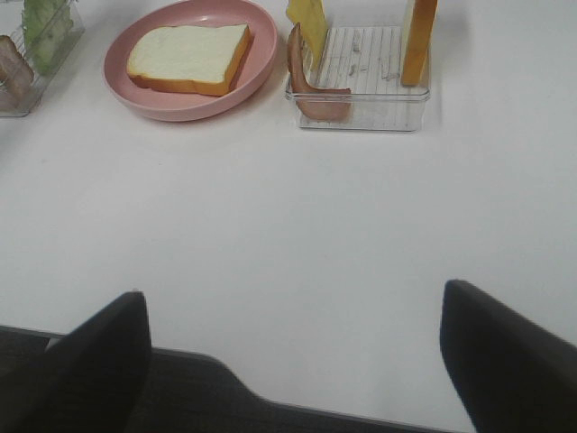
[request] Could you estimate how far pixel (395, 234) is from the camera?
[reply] Approx. 375 mm
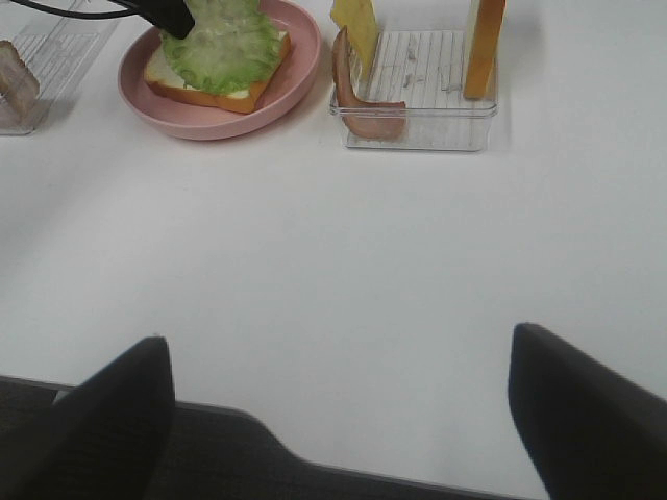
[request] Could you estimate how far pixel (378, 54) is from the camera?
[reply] Approx. 534 mm
